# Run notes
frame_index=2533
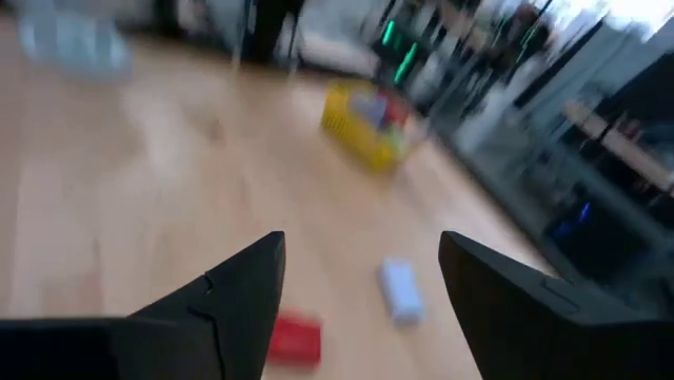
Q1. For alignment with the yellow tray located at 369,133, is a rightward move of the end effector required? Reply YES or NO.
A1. YES

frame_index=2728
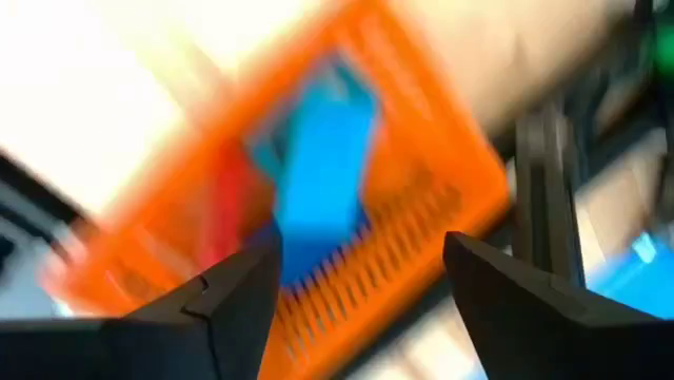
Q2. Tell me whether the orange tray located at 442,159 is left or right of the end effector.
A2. Right

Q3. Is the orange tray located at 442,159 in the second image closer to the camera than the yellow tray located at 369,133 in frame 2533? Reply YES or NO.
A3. YES

